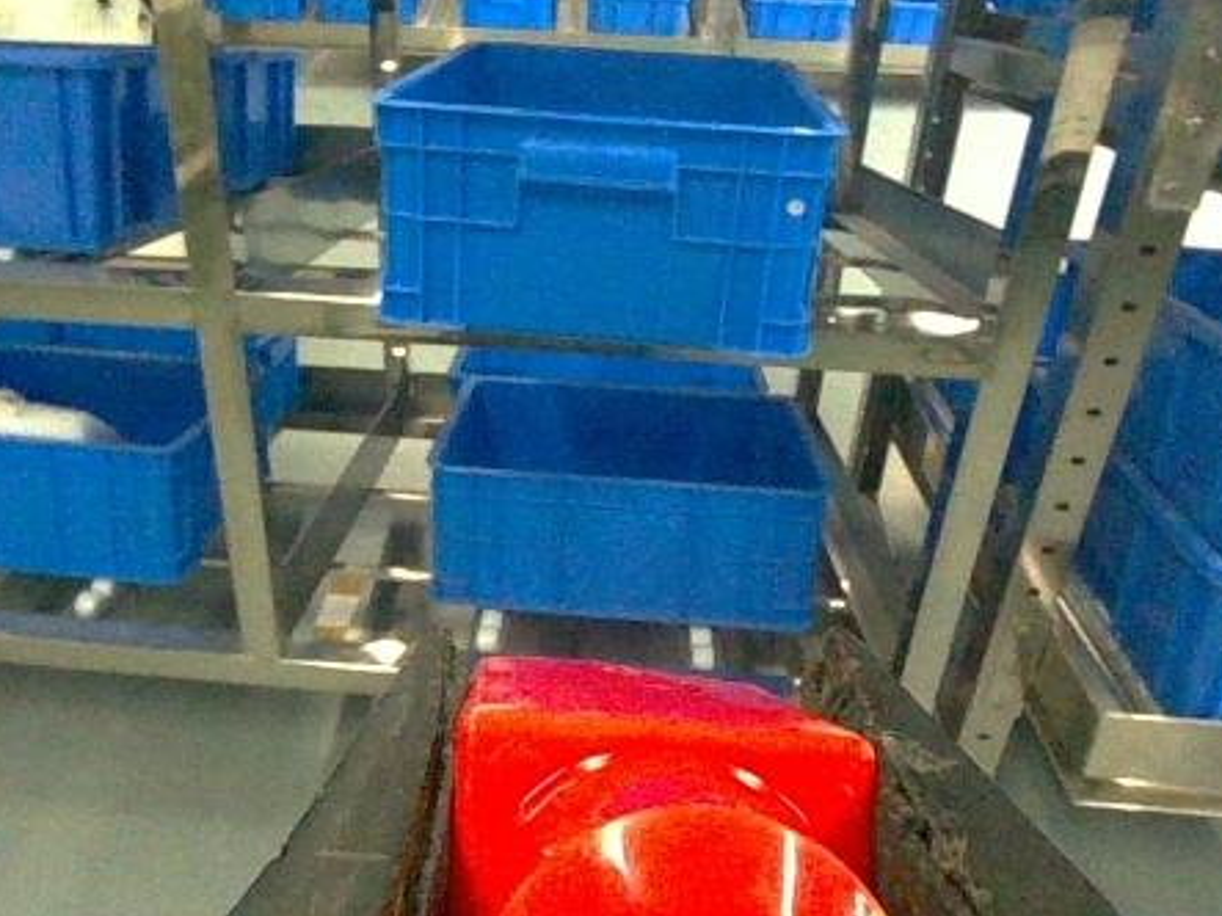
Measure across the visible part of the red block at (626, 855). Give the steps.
Actual size ≈ 3.0 cm
Opposite edges: (456, 855), (870, 855)
Apparent size = 870 − 456 = 414 px
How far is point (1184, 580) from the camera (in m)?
0.95
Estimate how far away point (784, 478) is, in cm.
131.5
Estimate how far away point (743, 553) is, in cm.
116.2
